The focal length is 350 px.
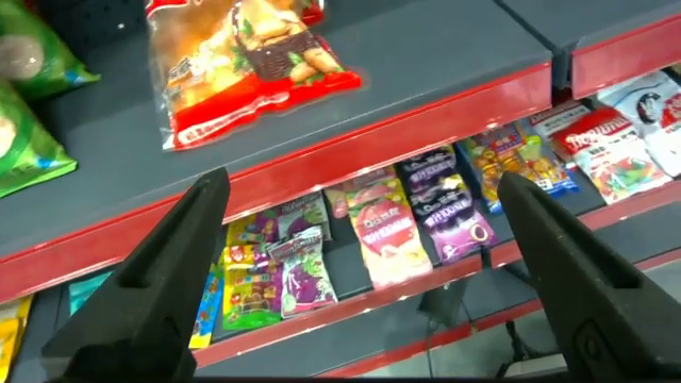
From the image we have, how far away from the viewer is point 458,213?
2.084 ft

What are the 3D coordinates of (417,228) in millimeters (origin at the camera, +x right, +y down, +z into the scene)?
(144, 51, 647)

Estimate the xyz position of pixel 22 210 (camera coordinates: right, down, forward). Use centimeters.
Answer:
(-28.7, 0.8, 31.2)

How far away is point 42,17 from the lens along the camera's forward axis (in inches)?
16.38

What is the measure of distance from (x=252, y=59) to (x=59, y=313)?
2.405 feet

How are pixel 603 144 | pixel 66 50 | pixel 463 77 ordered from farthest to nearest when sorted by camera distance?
pixel 603 144, pixel 66 50, pixel 463 77

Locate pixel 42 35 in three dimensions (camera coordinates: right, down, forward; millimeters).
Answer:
(-336, -187, 389)

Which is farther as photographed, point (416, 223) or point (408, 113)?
point (416, 223)

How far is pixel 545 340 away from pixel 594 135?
575 millimetres

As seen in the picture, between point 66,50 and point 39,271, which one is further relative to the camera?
point 66,50

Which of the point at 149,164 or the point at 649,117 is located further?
the point at 649,117

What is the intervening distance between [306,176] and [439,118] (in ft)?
0.39

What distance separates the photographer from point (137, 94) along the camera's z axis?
0.38 meters

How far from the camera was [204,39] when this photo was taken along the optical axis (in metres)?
0.28

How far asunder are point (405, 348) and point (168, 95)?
0.83 metres

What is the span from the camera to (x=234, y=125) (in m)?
0.30

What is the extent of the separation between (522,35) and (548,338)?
0.91 m

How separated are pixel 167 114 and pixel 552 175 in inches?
24.54

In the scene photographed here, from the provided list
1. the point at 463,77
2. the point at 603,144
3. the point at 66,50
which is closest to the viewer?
the point at 463,77

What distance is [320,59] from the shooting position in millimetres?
284

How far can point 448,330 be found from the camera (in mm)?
912

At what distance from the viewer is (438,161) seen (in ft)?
2.28

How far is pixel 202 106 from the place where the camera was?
11.52 inches
